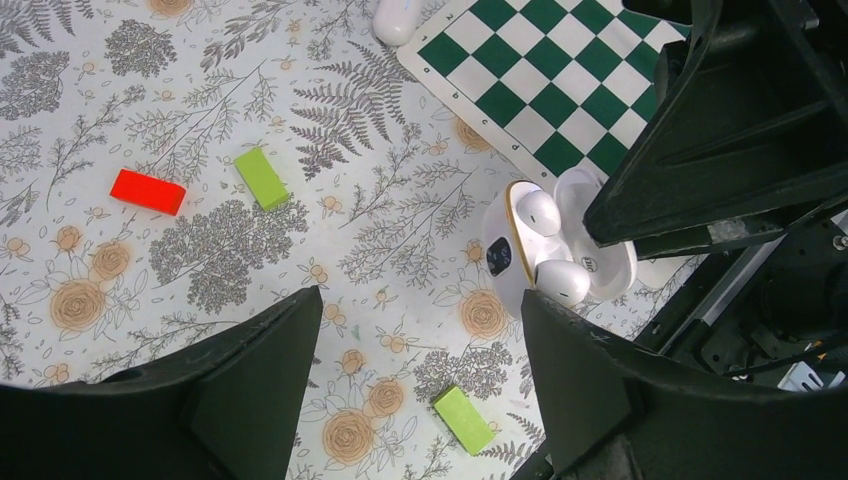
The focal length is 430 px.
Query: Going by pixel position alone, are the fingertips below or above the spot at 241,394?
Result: above
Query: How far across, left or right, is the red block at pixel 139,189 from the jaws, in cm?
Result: left by 23.3 cm
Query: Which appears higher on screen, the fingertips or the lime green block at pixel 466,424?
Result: the fingertips
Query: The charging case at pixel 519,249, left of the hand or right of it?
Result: right
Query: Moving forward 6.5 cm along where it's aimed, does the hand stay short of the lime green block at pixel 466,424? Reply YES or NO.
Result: NO
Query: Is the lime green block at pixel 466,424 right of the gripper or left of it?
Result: right
